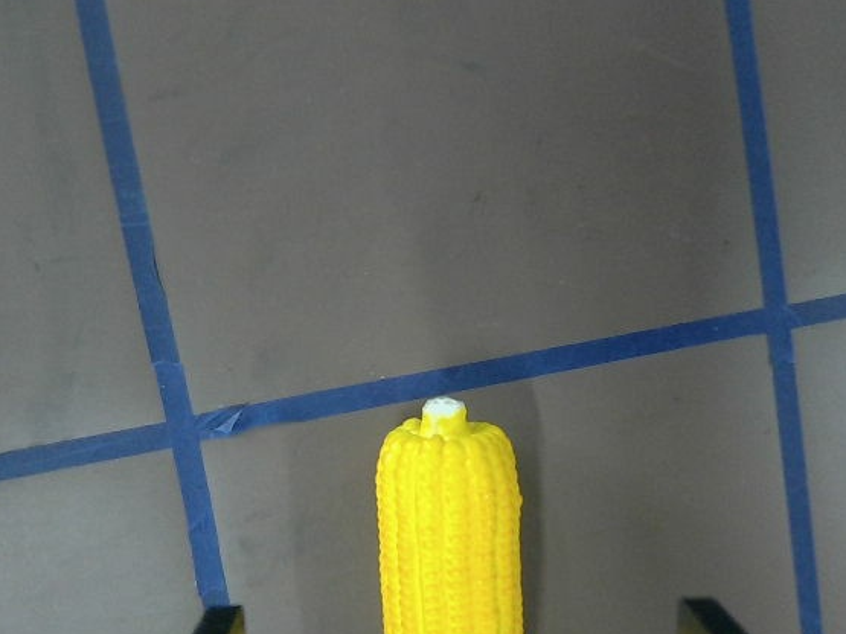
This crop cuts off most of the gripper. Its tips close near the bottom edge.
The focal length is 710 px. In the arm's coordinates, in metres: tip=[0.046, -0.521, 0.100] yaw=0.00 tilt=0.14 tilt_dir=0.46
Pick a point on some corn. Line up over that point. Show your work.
Corn: pixel (450, 499)
Spot straight below the gripper: (416, 532)
Offset right in the image ≈ 0.010 m
Offset up in the image ≈ 0.011 m
Image right, in the arm's axes = (cos(yaw), sin(yaw)) = (cos(0.00), sin(0.00)) = (1.000, 0.000)
Image up, in the arm's axes = (-sin(yaw), cos(yaw)) = (0.000, 1.000)
Move = offset right · image right + offset up · image up = 0.010 · (1.000, 0.000) + 0.011 · (0.000, 1.000) = (0.010, 0.011) m
Goal = tip + move = (0.046, -0.521) + (0.010, 0.011) = (0.056, -0.510) m
Distance to move = √(0.010² + 0.011²) = 0.015 m
Lined up before moving (within 0.02 m)? 0.015 < 0.02, so yes
